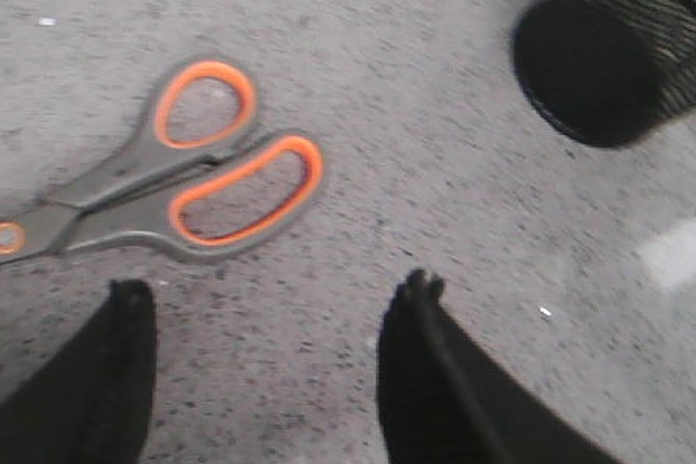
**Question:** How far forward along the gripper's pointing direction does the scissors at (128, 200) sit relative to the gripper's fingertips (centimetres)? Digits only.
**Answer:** 14.9

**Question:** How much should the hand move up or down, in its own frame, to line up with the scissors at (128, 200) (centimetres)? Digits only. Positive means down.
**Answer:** 5.1

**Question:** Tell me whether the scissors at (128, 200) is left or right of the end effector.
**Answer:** left

